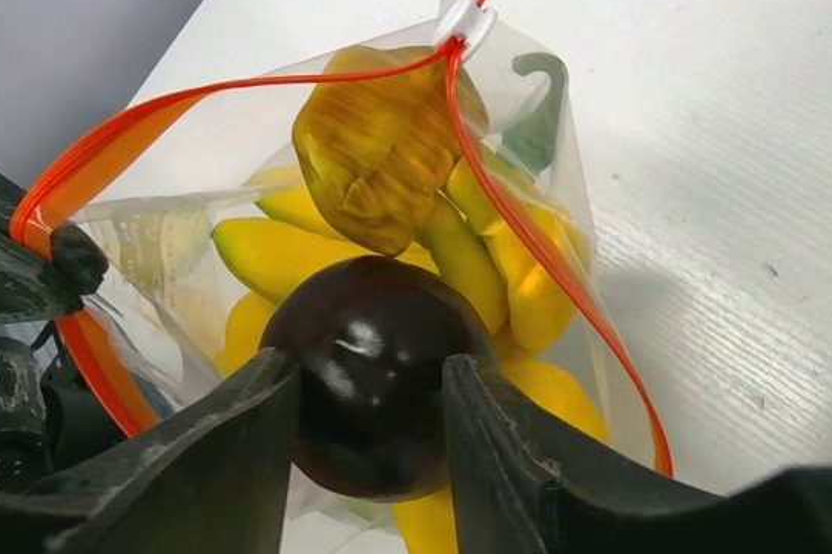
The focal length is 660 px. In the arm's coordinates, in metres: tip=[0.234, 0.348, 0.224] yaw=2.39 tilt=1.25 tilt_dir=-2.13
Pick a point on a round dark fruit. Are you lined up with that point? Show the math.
Round dark fruit: pixel (373, 321)
Spot straight below the gripper: (369, 362)
Offset right in the image ≈ 0.006 m
Offset up in the image ≈ 0.007 m
Image right, in the arm's axes = (cos(yaw), sin(yaw)) = (cos(2.39), sin(2.39)) = (-0.731, 0.683)
Image up, in the arm's axes = (-sin(yaw), cos(yaw)) = (-0.683, -0.731)
Move = offset right × image right + offset up × image up = 0.006 × (-0.731, 0.683) + 0.007 × (-0.683, -0.731) = (-0.009, -0.001) m
Target = tip + move = (0.234, 0.348) + (-0.009, -0.001) = (0.225, 0.347) m
Length of the move = √((-0.009)² + (-0.001)²) = 0.009 m
Lined up (within 0.02 m)? 0.009 < 0.02, so yes
